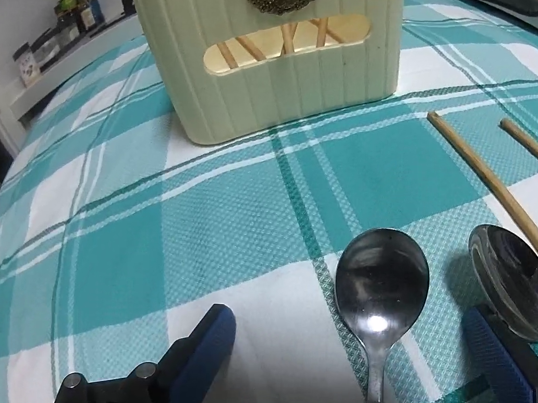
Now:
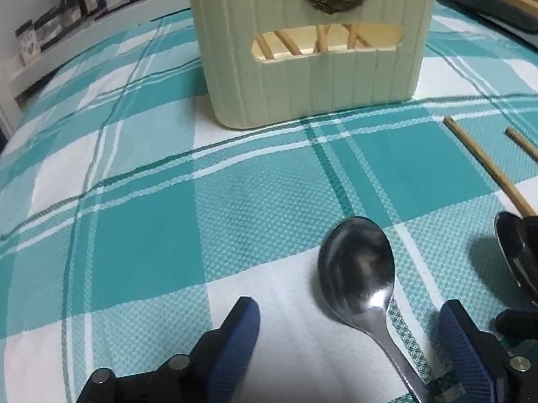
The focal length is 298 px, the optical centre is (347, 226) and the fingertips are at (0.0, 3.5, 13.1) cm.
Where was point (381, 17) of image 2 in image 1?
[340, 9]
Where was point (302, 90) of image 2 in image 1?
[266, 98]
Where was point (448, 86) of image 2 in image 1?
[437, 77]
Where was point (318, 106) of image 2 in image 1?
[286, 113]
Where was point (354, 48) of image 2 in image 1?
[322, 46]
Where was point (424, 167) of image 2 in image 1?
[399, 173]
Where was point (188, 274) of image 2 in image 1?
[152, 300]
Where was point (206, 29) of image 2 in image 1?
[157, 49]
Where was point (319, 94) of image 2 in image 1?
[285, 101]
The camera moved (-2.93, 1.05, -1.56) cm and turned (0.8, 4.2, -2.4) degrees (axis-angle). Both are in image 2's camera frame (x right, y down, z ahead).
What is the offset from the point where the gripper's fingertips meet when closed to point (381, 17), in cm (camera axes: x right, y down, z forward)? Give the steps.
Same point in image 1: (340, 9)
Lens distortion: too large to triangulate
Depth: about 14.8 cm
Right of the camera: about 2.1 cm
Down from the camera: about -12.8 cm
From the fingertips = (right, down, depth) - fingertips = (2.1, -12.8, 14.8) - (0.0, 3.5, 13.1) = (2.1, -16.3, 1.7) cm
Between the fingers? no
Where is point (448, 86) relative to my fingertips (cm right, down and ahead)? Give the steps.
Same point in image 1: (437, 77)
Lens distortion: too large to triangulate
Depth: about 23.7 cm
Right of the camera: about 9.2 cm
Down from the camera: about -12.7 cm
From the fingertips = (right, down, depth) - fingertips = (9.2, -12.7, 23.7) - (0.0, 3.5, 13.1) = (9.2, -16.2, 10.6) cm
Between the fingers? no
